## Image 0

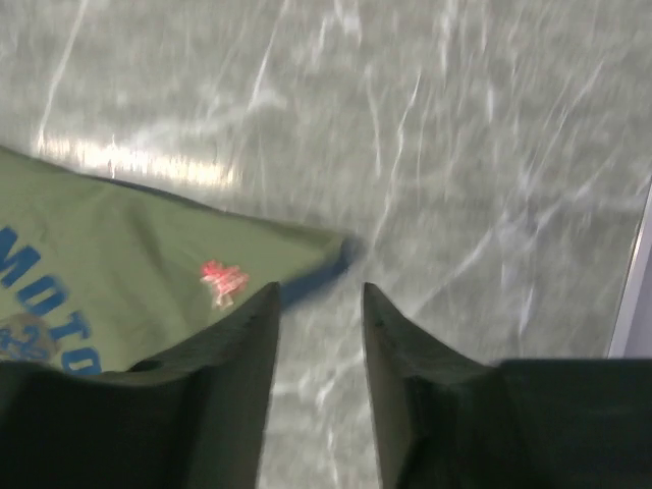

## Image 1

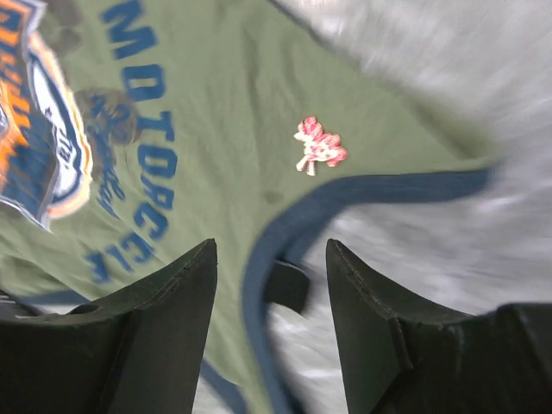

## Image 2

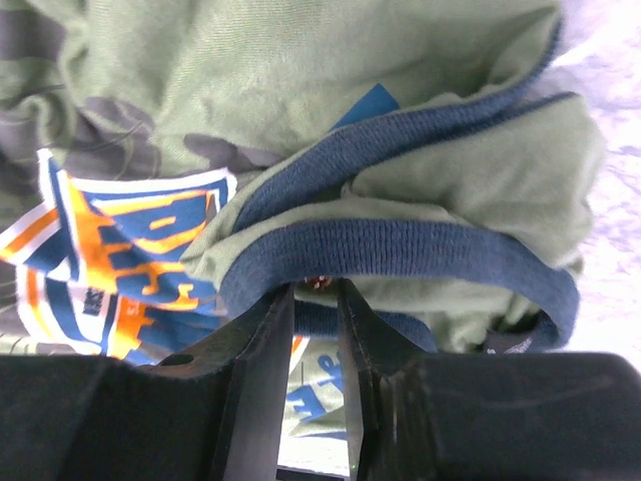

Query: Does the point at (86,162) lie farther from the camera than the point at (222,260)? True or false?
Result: false
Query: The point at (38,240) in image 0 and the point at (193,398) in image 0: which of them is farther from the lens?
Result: the point at (38,240) in image 0
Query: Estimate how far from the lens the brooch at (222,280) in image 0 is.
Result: around 10.2 inches
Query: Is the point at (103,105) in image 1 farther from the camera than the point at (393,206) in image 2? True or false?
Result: true
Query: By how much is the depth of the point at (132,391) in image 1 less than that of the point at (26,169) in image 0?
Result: 7.4 inches
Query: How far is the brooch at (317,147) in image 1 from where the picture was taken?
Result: around 7.5 inches
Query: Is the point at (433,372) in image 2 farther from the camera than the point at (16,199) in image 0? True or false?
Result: false
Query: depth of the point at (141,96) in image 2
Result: around 4.0 inches
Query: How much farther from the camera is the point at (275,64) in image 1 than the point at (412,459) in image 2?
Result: 5.4 inches
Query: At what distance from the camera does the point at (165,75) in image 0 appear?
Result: around 9.8 inches
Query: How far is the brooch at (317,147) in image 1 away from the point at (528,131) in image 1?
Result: around 4.0 inches
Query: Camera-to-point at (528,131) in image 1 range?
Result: around 6.1 inches
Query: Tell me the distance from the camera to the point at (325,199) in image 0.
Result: around 10.1 inches
